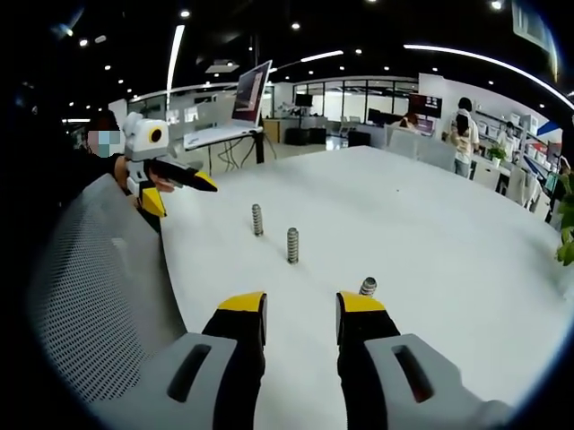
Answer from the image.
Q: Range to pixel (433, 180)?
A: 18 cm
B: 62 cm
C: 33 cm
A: B
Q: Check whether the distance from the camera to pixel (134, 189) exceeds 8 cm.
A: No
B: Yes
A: B
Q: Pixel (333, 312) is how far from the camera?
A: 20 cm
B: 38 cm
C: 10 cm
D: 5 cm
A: A
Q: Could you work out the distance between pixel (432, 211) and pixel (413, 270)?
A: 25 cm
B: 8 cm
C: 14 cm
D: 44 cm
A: A
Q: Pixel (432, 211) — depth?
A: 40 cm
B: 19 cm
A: A
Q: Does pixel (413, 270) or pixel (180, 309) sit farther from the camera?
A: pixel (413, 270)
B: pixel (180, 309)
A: A
